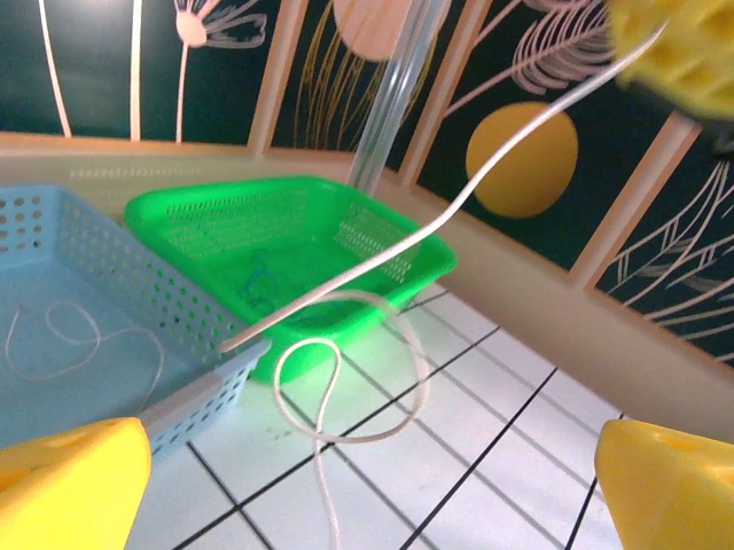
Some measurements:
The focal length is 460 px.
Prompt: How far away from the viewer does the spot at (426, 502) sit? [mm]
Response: 382 mm

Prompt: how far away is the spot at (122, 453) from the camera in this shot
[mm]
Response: 85 mm

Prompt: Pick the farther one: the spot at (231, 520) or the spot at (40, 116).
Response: the spot at (40, 116)

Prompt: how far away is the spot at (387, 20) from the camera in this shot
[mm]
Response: 720 mm

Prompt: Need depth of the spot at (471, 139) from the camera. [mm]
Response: 756 mm

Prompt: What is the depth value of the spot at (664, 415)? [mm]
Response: 641 mm

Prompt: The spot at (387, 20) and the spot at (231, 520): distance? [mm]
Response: 722 mm

